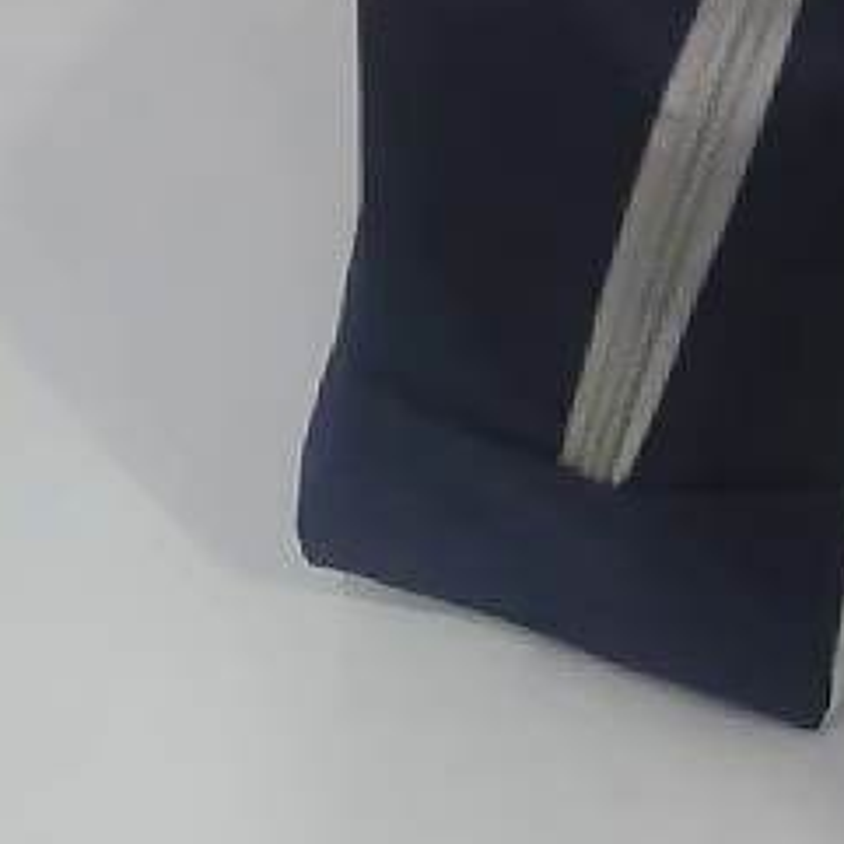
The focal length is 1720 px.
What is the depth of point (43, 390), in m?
0.482
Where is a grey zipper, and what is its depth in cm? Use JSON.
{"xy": [716, 96], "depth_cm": 26.2}
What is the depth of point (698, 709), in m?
0.425
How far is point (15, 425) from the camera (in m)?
0.476
